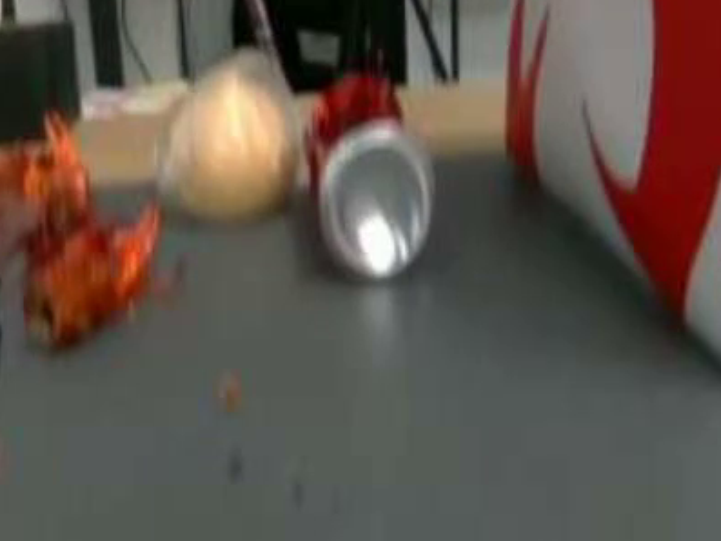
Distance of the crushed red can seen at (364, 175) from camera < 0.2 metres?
No.
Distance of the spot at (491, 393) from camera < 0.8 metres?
Yes.
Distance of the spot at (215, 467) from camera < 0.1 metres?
No.
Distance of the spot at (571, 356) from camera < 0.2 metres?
No.
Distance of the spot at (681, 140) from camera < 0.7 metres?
Yes.
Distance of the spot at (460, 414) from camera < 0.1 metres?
No.
